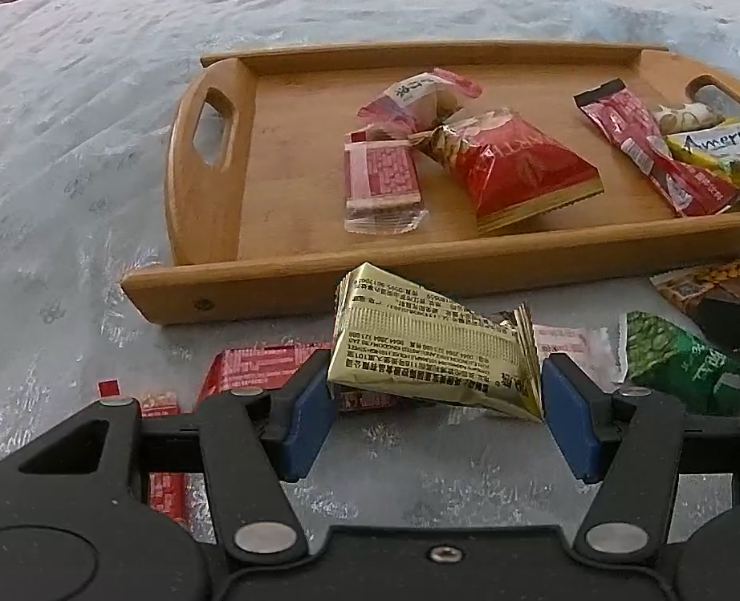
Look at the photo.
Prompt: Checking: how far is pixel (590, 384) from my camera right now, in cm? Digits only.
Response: 11.5

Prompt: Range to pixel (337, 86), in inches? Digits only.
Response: 15.3

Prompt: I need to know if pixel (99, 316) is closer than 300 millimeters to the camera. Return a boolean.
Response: true

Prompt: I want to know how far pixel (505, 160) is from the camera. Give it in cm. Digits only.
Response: 25.0

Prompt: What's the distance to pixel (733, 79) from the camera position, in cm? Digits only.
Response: 33.7

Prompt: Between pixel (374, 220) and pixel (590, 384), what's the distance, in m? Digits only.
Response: 0.167

